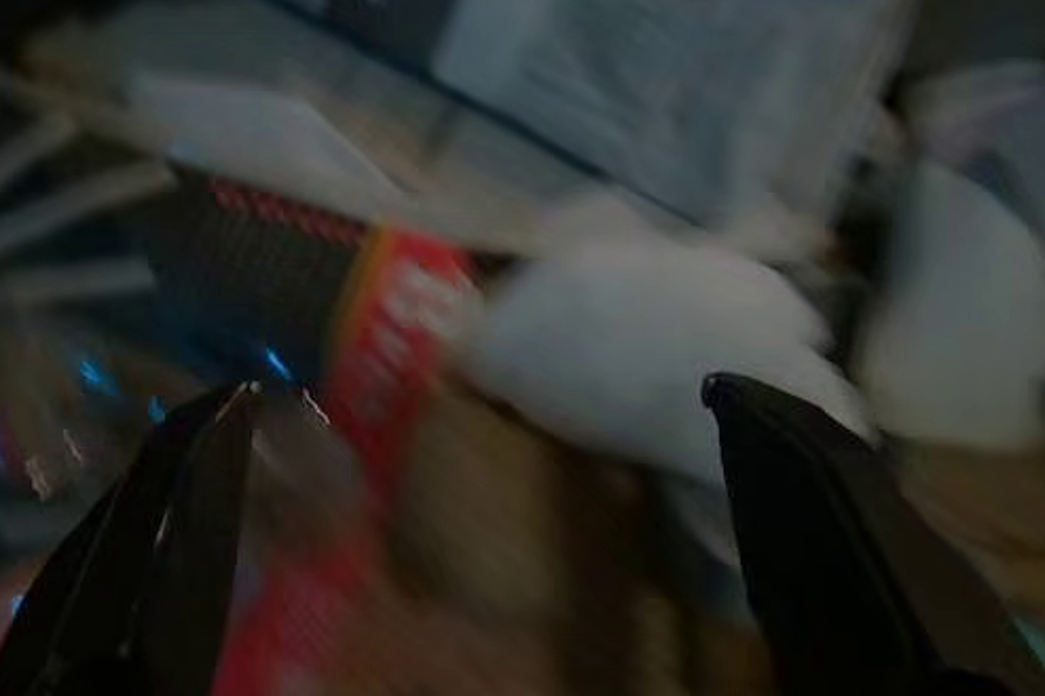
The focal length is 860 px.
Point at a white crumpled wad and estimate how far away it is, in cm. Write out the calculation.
Pixel: (652, 328)
Opposite edges: (637, 461), (716, 251)
Span in the image = √((716 - 637)² + (461 - 251)²) = 224 px
Real span ≈ 3.3 cm
Depth = focal length · real span / span in the image = 860 · 3.3 / 224 = 12.7 cm
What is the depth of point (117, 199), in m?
0.131
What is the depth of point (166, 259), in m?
0.129
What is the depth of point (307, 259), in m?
0.128
